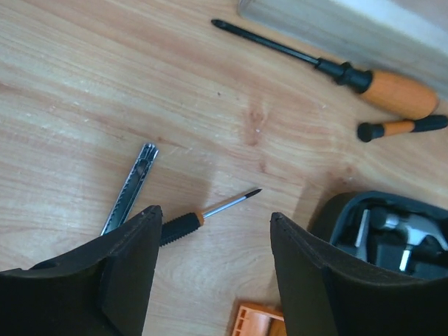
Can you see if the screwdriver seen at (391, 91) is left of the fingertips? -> No.
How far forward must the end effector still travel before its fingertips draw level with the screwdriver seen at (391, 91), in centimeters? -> 10.7 cm.
